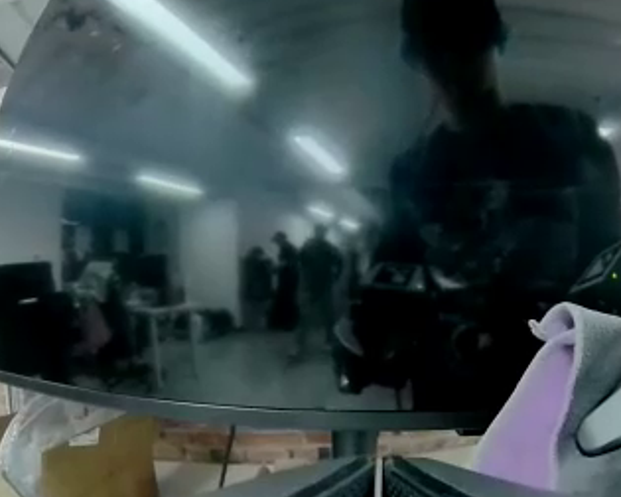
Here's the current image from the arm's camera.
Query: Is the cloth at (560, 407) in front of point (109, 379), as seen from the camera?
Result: Yes.
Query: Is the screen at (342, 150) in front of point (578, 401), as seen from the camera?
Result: No.
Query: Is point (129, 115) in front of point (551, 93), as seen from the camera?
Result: No.
